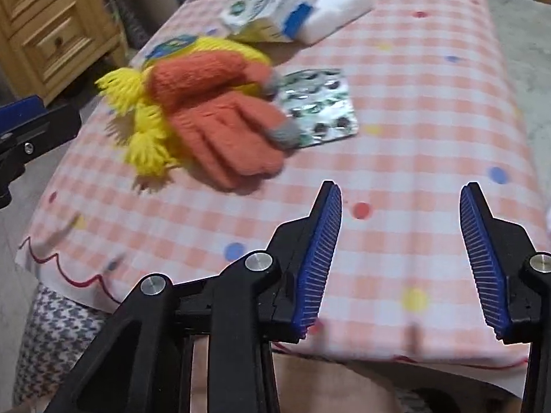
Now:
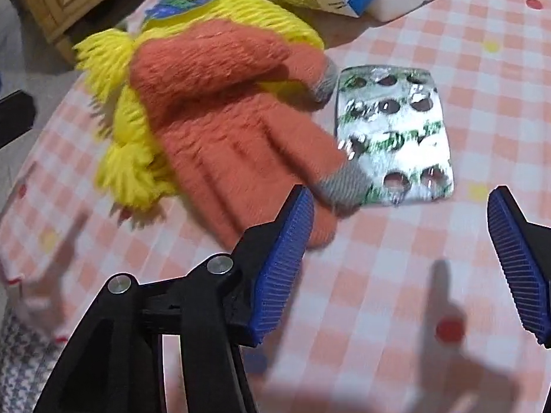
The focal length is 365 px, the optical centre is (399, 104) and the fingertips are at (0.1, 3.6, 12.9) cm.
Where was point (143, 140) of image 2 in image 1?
[159, 126]
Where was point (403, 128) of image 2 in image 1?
[322, 99]
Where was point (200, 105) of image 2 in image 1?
[195, 100]
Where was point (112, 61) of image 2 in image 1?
[127, 87]
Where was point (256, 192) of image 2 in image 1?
[233, 139]
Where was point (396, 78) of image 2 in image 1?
[317, 74]
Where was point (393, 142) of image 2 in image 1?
[316, 108]
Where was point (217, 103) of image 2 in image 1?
[205, 99]
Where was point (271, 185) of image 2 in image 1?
[243, 136]
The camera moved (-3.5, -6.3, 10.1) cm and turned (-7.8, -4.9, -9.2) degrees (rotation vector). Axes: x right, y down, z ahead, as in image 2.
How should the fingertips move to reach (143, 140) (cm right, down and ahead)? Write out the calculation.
Same point in image 1: (159, 126)
Lens distortion: too large to triangulate
Depth by eye ≈ 14.9 cm
Right of the camera ≈ -12.9 cm
Down from the camera ≈ 1.8 cm
Offset = (right, down, depth) − fingertips = (-12.9, 1.8, 14.9) − (0.1, 3.6, 12.9) = (-13.0, -1.8, 2.0) cm
Would the fingertips close on that exact spot? no
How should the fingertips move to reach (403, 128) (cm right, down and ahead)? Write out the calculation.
Same point in image 1: (322, 99)
Lens distortion: small
With the camera's turn undone = (322, 99) rotated by (7.8, 4.9, 9.2) degrees = (359, 40)
Shift in y = 40 − 128 = -88 px
Pixels from centre = 40 − 104 = -64 px
Depth = (focal length × move down − pixels from centre × move ahead) ÷ shift = (365 × (-6.3) − (-64) × 10.1) ÷ (-88) = (-2299.5 − (-646.4)) ÷ (-88) = -1653.1 ÷ (-88) = 18.8 cm
Right of the camera = (x − centre x) × depth ÷ focal length = (403 − 399) × 18.8 ÷ 365 = 0.2 cm
Down from the camera = (y − centre y) × depth ÷ focal length = (128 − 104) × 18.8 ÷ 365 = 1.2 cm
Offset = (right, down, depth) − fingertips = (0.2, 1.2, 18.8) − (0.1, 3.6, 12.9) = (0.1, -2.4, 5.9) cm
Would the fingertips close on that exact spot? no
